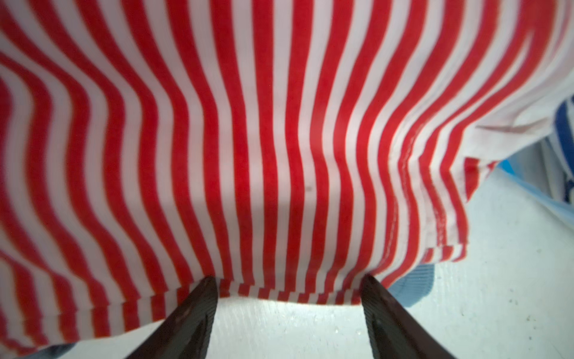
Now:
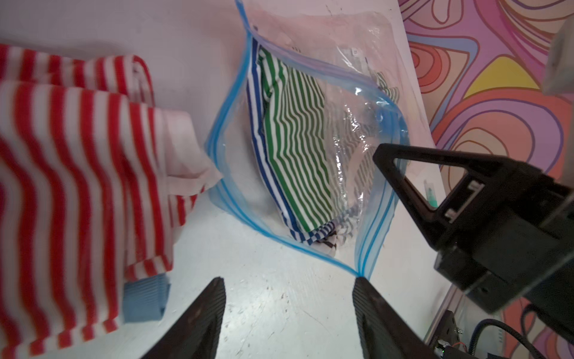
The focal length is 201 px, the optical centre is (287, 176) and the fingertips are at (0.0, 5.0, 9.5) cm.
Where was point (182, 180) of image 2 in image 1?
[498, 135]
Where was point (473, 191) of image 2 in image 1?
out of view
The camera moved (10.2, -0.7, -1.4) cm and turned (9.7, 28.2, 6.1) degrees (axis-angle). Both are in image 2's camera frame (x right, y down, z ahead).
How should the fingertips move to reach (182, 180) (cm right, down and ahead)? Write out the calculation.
Same point in image 1: (498, 135)
Lens distortion: small
Without the rotation = (498, 135) rotated by (-9.7, -28.2, -6.1) degrees = (349, 165)
Shift in x = 349 - 182 = 167 px
Pixels from centre = 349 - 287 = 62 px
Depth = (focal length × move right - pixels from centre × move ahead) / shift = (201 × 10.2 - 62 × (-1.4)) / 167 = (2050.2 - (-86.8)) / 167 = 2137 / 167 = 12.8 cm
Right of the camera = (x - centre x) × depth / focal length = (182 - 287) × 12.8 / 201 = -6.7 cm
Down from the camera = (y - centre y) × depth / focal length = (180 - 176) × 12.8 / 201 = 0.3 cm
From the fingertips = (right, down, depth) - fingertips = (-6.7, 0.3, 12.8) - (0.0, 5.0, 9.5) = (-6.7, -4.7, 3.3) cm
Is that point where the fingertips would close? no
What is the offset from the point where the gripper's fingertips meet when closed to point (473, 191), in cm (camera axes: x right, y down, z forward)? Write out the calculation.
Same point in image 1: out of view, so can't triangulate
Depth by eye ≈ 12.9 cm
Right of the camera = (x - centre x) × depth / focal length = (473 - 287) × 12.9 / 201 = 11.9 cm
Down from the camera = (y - centre y) × depth / focal length = (191 - 176) × 12.9 / 201 = 1.0 cm
From the fingertips = (right, down, depth) - fingertips = (11.9, 1.0, 12.9) - (0.0, 5.0, 9.5) = (11.9, -4.0, 3.4) cm
Is that point where the fingertips would close? no
